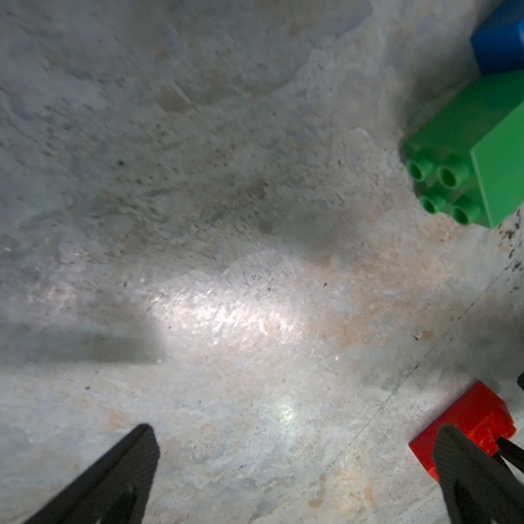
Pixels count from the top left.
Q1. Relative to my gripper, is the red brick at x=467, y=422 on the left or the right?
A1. Should be right.

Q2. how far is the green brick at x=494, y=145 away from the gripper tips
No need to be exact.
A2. Approximately 4 in.

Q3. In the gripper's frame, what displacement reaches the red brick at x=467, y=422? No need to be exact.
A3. Measured from the fingertips in the end effector's frame, the red brick at x=467, y=422 lies 4 in right, 3 in down and 3 in forward.

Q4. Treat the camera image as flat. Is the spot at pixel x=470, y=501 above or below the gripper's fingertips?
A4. The spot at pixel x=470, y=501 appears below the gripper's fingertips in the camera image.

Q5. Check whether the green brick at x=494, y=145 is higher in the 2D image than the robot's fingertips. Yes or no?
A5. Yes.

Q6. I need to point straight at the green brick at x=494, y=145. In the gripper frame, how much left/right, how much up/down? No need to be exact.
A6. Move the gripper 2 in right and 3 in up.

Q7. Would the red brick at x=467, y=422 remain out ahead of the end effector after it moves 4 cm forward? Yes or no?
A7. yes

